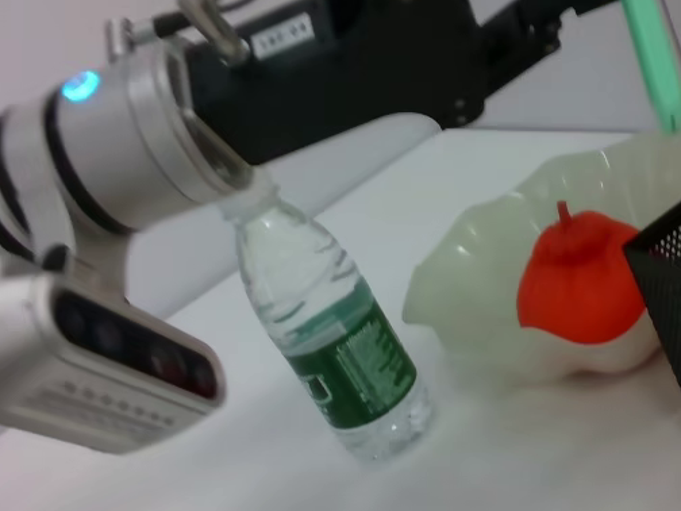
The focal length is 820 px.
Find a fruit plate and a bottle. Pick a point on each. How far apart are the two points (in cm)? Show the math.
Fruit plate: at (462, 287), depth ≈ 52.1 cm
Bottle: at (316, 307), depth ≈ 41.7 cm
Difference across the image ≈ 8.0 cm
Depth difference = 52.1 - 41.7 = 10.4 cm
Distance = √(difference across the image² + depth difference²) = √(8.0² + 10.4²) = 13.1 cm
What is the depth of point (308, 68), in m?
0.268
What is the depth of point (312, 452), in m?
0.504
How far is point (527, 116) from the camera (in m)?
0.804
